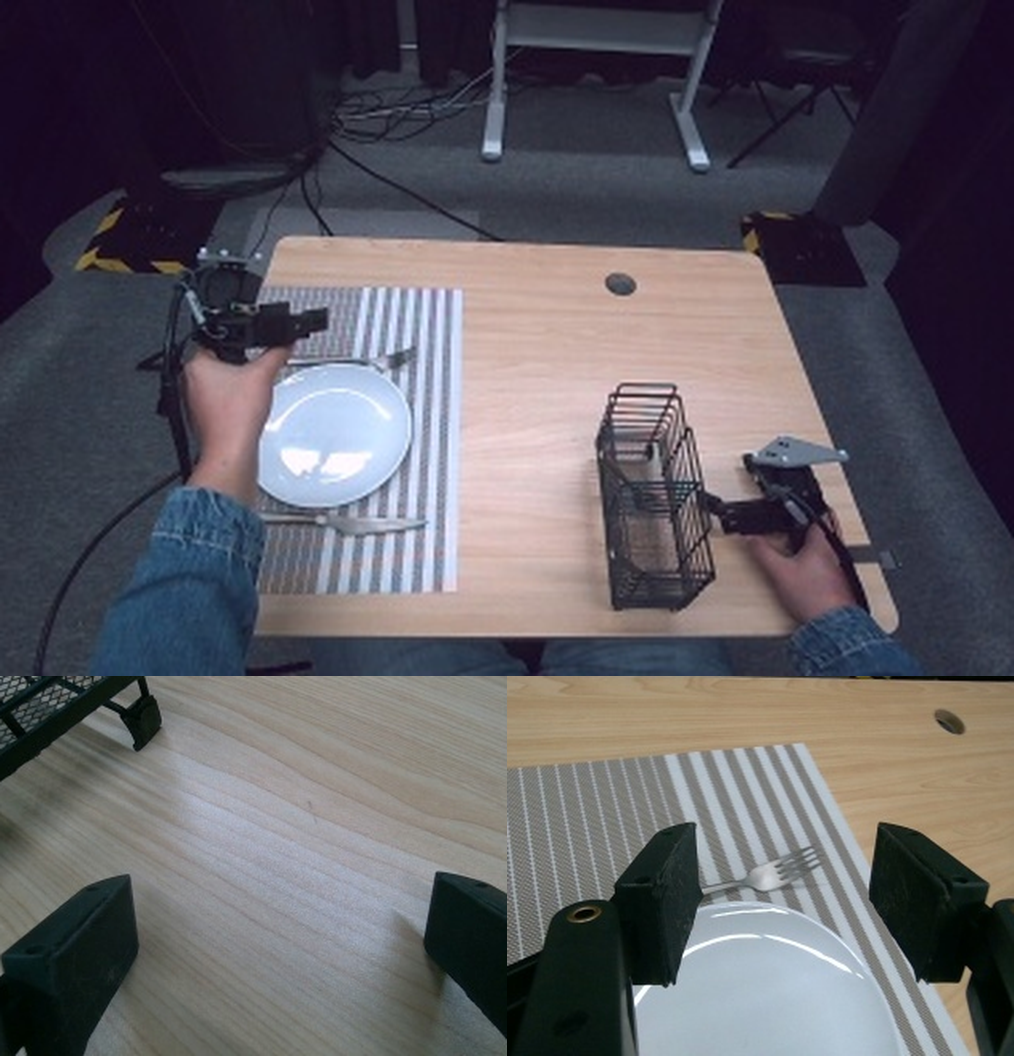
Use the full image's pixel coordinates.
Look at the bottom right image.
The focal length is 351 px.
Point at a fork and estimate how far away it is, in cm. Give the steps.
Pixel: (771, 878)
Opposite edges: (758, 866), (768, 891)
Span in pixels = √((768 − 758)² + (891 − 866)²) = 27 px
True span ≈ 2.3 cm
Depth = focal length × true span ÷ span in pixels = 351 × 2.3 ÷ 27 = 29.9 cm
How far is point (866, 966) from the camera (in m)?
0.276
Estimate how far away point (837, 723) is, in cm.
41.3
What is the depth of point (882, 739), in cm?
42.2
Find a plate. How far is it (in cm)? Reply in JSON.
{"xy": [763, 990], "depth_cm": 24.6}
